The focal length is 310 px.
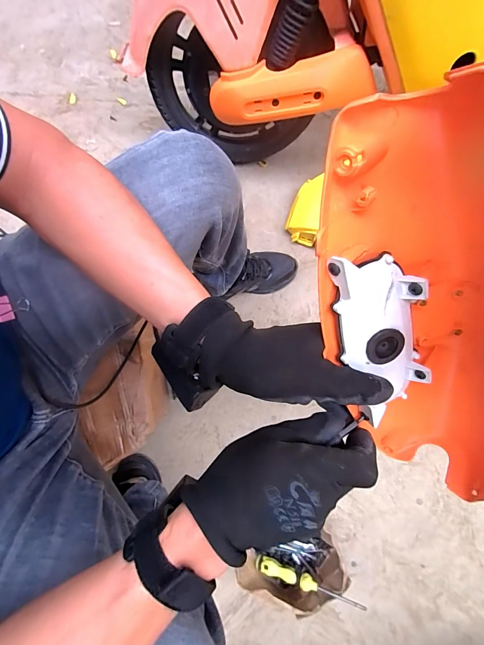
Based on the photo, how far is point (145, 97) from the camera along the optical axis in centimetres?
89.0

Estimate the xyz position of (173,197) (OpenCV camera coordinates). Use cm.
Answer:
(-6.2, -11.3, 28.1)

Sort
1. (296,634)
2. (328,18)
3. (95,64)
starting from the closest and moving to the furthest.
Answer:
1. (328,18)
2. (296,634)
3. (95,64)

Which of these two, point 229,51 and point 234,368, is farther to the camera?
point 229,51

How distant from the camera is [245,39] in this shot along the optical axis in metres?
0.540

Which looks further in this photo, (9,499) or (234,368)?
(9,499)

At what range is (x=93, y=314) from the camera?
1.202 feet

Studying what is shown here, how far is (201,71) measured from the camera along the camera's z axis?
640 millimetres

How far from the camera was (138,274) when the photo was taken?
0.241 m

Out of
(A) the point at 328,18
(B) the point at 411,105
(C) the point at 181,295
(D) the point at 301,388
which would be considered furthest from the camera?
(A) the point at 328,18

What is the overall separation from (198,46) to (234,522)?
769 millimetres

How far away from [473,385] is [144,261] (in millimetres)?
282

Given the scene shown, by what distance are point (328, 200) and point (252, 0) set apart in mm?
560

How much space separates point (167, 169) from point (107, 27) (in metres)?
1.069

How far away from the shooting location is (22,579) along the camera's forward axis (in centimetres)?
27.8

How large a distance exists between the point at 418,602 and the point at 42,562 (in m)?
0.761

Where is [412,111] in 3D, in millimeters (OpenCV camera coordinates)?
(87, -109, 160)

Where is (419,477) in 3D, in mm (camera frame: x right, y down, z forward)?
(401, 352, 705)

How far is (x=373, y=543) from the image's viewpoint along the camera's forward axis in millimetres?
678

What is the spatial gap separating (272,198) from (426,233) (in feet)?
2.232

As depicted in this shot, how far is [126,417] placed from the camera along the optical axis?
51.4 centimetres

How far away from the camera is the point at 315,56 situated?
1.804ft

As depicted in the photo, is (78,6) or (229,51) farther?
(78,6)
